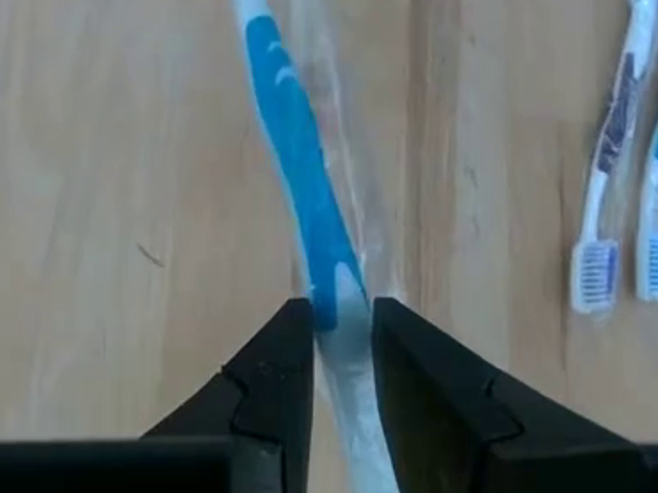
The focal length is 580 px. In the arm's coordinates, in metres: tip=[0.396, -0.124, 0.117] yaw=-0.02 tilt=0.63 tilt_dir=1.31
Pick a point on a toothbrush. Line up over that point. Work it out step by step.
Toothbrush: pixel (594, 257)
Going straight down, the gripper lands at: (330, 321)
Gap right in the picture ≈ 0.139 m
Gap up in the picture ≈ 0.037 m
Picture right, in the arm's axes = (cos(yaw), sin(yaw)) = (cos(-0.02), sin(-0.02)) = (1.000, -0.020)
Picture up, in the arm's axes = (-sin(yaw), cos(yaw)) = (0.020, 1.000)
Move = gap right × picture right + gap up × picture up = 0.139 × (1.000, -0.020) + 0.037 × (0.020, 1.000) = (0.140, 0.034) m
Target = tip + move = (0.396, -0.124) + (0.140, 0.034) = (0.536, -0.090) m
Distance to move = √(0.140² + 0.034²) = 0.144 m
Lined up to begin with (within 0.02 m)? 0.144 ≥ 0.02, so no
